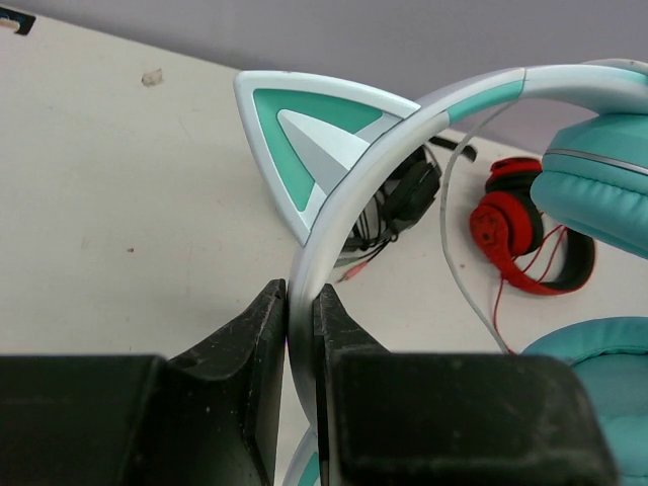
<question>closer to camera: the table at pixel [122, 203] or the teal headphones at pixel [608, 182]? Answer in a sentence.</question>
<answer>Weighing the table at pixel [122, 203] against the teal headphones at pixel [608, 182] for camera distance, the nearer is the teal headphones.</answer>
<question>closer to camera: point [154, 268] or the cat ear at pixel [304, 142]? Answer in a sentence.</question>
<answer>Weighing point [154, 268] against the cat ear at pixel [304, 142] for camera distance, the nearer is the cat ear at pixel [304, 142].</answer>
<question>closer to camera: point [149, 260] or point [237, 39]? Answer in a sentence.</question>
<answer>Weighing point [149, 260] against point [237, 39] for camera distance, the nearer is point [149, 260].</answer>
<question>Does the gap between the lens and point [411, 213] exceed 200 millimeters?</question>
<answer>yep</answer>
